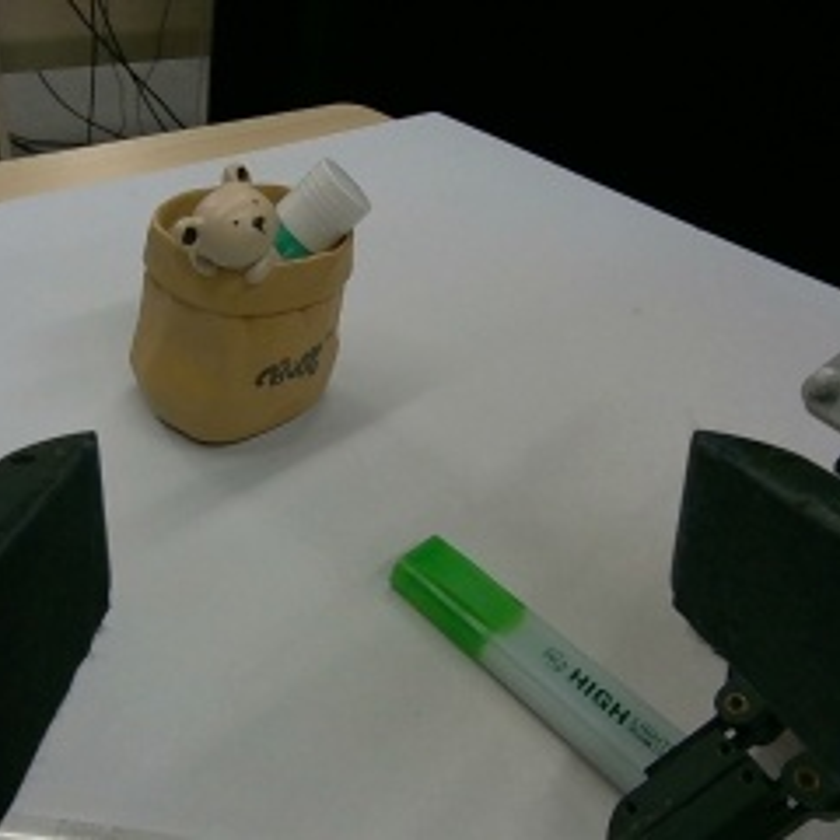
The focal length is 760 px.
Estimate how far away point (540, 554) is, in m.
0.28
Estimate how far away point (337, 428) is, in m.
0.32
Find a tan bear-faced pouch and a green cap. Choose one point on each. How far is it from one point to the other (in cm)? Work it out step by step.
Tan bear-faced pouch: at (236, 337), depth: about 26.8 cm
Green cap: at (439, 579), depth: about 24.7 cm
Offset in the image plane: about 10.6 cm
Depth offset = 26.8 - 24.7 = 2.1 cm
Distance = sqrt(offset in the image plane^2 + depth offset^2) = sqrt(10.6^2 + 2.1^2) = 10.8 cm
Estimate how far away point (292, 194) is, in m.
0.28
